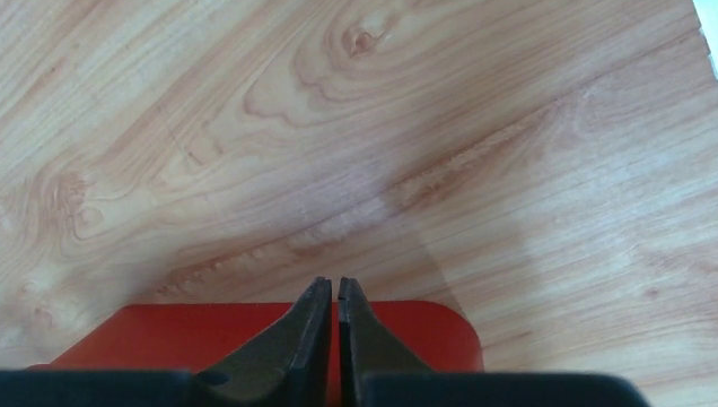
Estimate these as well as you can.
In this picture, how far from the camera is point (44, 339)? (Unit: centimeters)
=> It's 26.6 cm away.
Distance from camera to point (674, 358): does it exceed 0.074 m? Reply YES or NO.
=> YES
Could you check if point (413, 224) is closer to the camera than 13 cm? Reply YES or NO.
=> NO
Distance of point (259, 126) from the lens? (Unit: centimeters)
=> The camera is 17.6 cm from point (259, 126).
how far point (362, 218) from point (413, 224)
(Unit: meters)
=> Looks like 0.019 m.
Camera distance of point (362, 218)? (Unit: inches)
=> Point (362, 218) sits about 7.0 in away.
